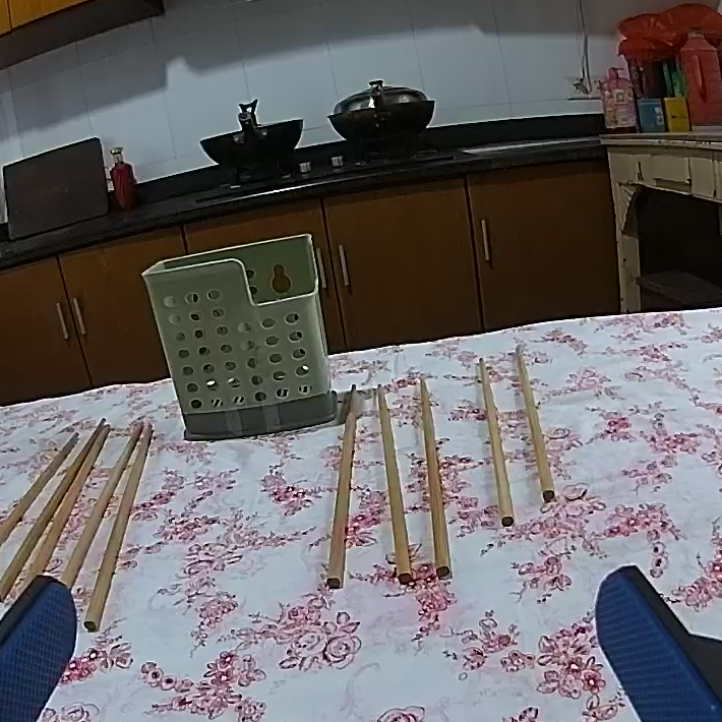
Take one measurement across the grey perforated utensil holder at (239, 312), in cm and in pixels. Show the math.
True span ≈ 12.9 cm
Edge pixels: (166, 356), (323, 326)
Apparent span = √((323 - 166)² + (356 - 326)²) = 160 px
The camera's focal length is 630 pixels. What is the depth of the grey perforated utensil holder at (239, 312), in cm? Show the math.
Distance = focal length × true span / apparent span = 630 × 12.9 / 160 = 50.8 cm
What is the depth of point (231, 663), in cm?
27.6
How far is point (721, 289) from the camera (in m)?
1.216
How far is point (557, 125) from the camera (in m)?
2.010
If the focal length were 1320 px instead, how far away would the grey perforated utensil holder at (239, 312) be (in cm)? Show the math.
Distance = focal length × true span / apparent span = 1320 × 12.9 / 160 = 106.4 cm
